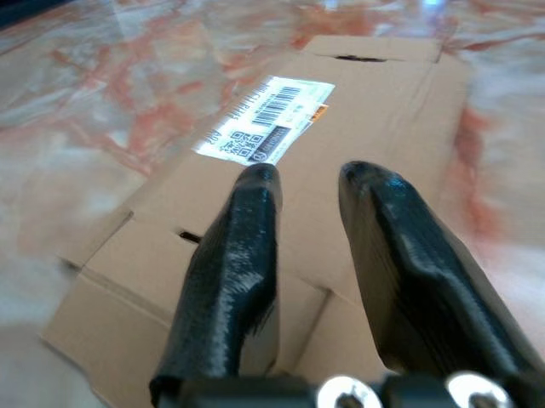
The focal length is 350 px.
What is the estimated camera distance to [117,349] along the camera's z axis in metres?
0.12

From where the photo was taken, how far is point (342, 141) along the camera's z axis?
187 mm

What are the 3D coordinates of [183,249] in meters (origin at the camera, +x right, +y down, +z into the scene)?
(-0.037, 0.020, 0.143)

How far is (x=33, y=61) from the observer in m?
0.45

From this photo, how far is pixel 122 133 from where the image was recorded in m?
0.26

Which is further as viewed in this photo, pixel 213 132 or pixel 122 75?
pixel 122 75

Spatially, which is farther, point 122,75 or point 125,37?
point 125,37

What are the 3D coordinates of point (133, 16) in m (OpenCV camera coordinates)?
(-0.234, -0.311, 0.581)

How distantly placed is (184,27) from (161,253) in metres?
0.43

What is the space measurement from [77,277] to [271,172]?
99mm

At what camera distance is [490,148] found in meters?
0.19

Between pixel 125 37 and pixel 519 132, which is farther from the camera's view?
pixel 125 37

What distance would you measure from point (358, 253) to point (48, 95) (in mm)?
368

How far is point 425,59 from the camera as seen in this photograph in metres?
0.25

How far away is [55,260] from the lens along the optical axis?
16.6 centimetres

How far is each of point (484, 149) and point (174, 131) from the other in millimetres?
198

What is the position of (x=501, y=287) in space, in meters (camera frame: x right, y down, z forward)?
(0.085, 0.032, 0.129)

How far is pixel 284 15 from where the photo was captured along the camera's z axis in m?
0.45

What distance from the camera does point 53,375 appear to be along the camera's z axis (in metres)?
0.12

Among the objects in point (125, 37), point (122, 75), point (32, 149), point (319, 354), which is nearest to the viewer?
point (319, 354)

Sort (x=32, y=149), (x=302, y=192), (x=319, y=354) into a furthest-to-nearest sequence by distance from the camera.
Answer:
(x=32, y=149) → (x=302, y=192) → (x=319, y=354)

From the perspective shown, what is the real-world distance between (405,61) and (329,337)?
21.8 centimetres

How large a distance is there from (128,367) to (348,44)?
0.28 metres
